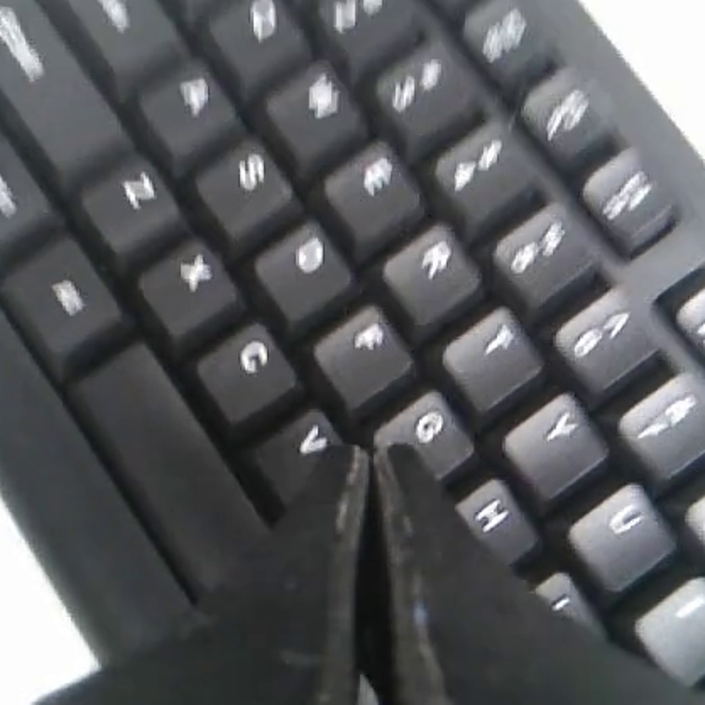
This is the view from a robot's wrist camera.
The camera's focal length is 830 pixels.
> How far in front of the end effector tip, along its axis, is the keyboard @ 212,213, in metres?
roughly 0.051 metres
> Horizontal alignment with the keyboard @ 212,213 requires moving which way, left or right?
left
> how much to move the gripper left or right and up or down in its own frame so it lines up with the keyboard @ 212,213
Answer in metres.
left by 0.028 metres, up by 0.037 metres
